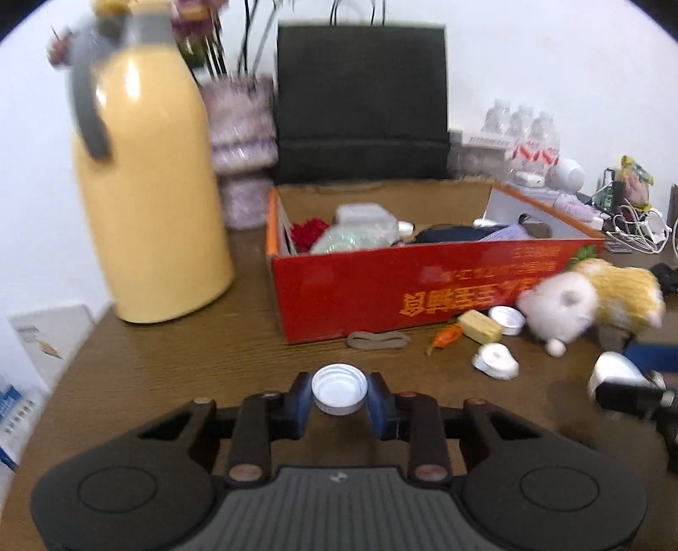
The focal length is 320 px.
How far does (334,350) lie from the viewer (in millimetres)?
221

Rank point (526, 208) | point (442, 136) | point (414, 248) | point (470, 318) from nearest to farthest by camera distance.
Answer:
point (414, 248), point (470, 318), point (526, 208), point (442, 136)

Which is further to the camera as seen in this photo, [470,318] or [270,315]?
[270,315]

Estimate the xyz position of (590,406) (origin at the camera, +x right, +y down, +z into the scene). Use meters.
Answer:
(0.171, 0.069, 0.154)

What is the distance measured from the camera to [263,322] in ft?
0.827

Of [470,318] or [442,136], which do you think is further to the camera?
[442,136]

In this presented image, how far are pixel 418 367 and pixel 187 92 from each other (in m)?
0.287

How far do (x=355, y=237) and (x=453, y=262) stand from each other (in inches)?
3.33

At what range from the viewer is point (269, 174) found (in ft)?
1.422

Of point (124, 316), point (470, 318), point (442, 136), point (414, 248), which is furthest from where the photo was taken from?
point (442, 136)

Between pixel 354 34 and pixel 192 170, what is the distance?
12.55 inches

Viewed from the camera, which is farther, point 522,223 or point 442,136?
point 442,136

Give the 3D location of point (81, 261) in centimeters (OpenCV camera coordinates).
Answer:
(-59.5, -10.1, 54.3)

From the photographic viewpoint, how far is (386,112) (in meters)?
0.387

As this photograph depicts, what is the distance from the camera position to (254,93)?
35.0cm

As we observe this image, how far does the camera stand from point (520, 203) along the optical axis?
0.360 meters

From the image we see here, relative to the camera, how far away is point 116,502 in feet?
0.137

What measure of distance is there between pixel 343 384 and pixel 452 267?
12.4cm

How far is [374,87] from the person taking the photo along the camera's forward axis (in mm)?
366

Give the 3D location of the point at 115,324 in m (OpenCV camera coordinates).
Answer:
(-0.222, 0.019, 0.256)

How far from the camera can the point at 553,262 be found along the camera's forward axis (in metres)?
0.227

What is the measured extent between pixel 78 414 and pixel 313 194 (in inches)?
13.78

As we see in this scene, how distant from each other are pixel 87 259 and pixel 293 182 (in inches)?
20.62
